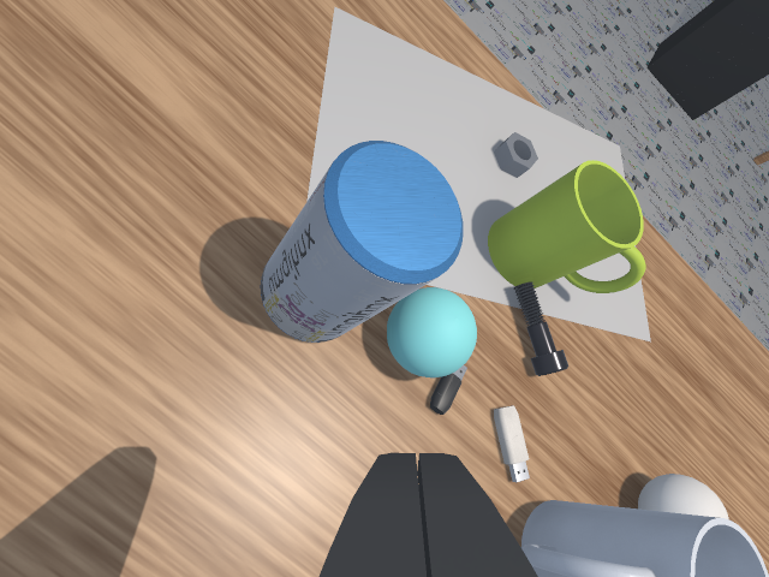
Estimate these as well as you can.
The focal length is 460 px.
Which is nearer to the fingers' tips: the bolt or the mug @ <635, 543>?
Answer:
The mug
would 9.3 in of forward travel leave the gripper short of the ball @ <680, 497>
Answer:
No
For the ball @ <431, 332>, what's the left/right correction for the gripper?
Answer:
Right by 0.9 in
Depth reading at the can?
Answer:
6.9 in
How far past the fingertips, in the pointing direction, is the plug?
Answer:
6.1 in
